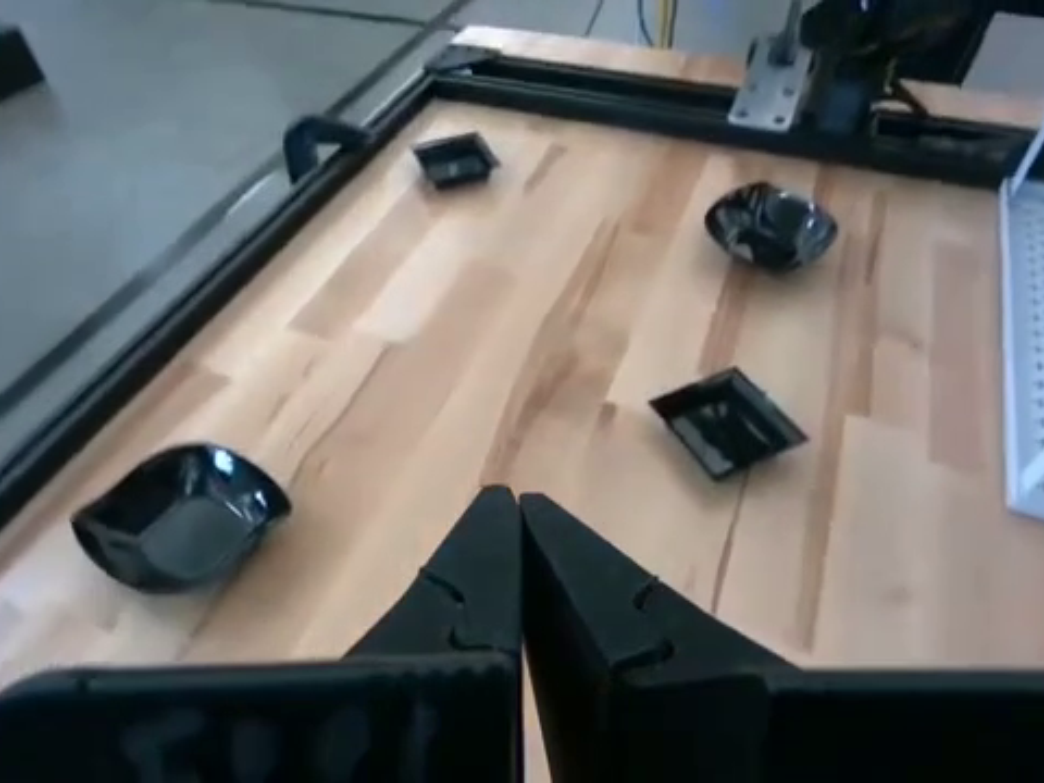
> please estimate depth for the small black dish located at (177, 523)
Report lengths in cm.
36.2 centimetres.
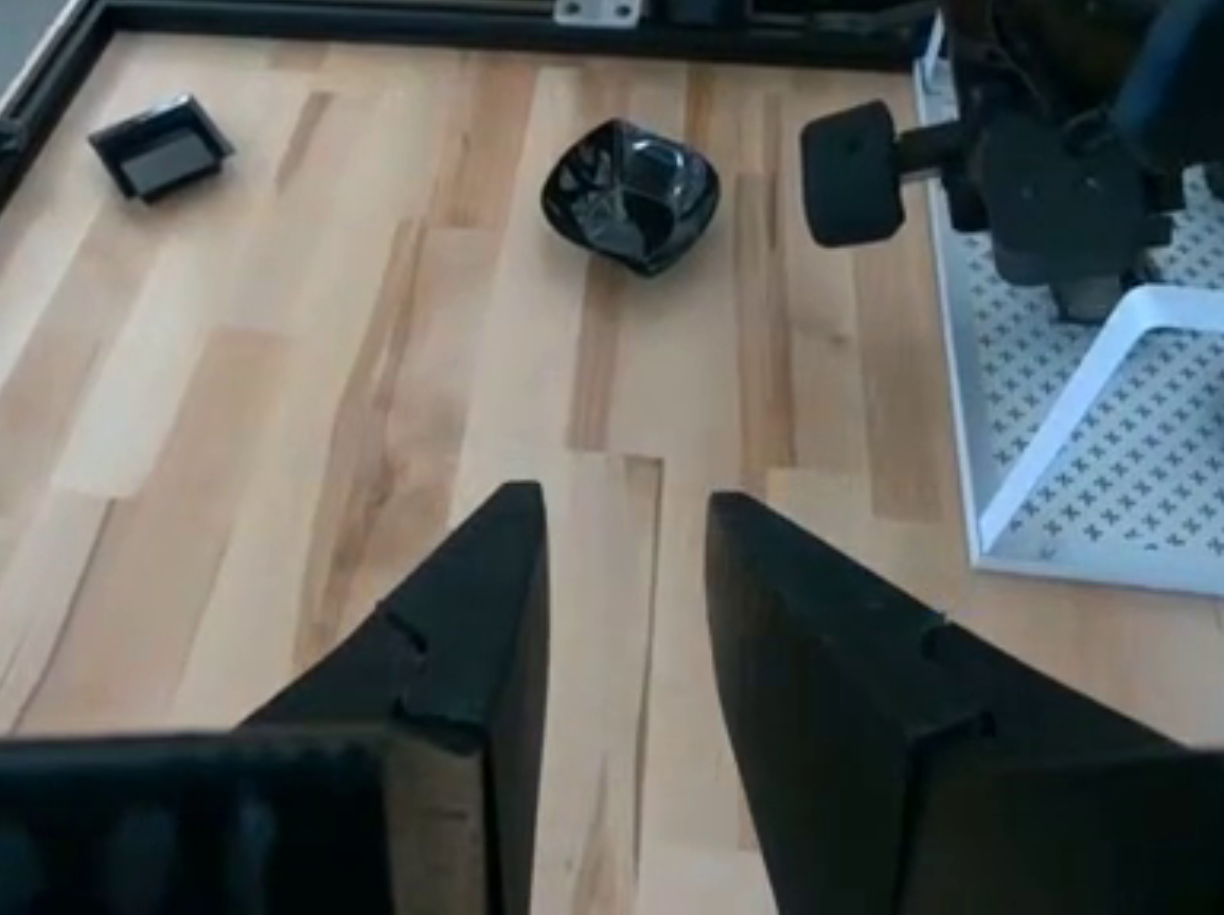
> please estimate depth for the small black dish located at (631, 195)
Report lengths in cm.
51.3 centimetres.
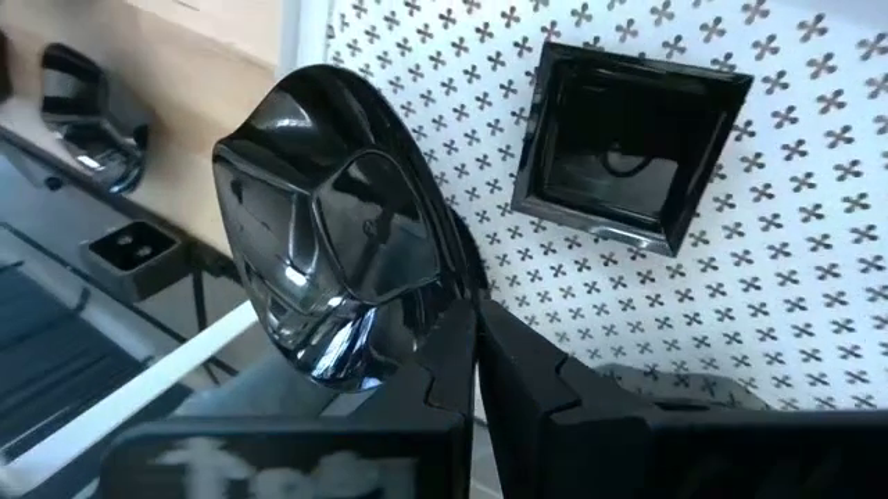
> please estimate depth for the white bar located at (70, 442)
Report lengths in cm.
17.8 centimetres.
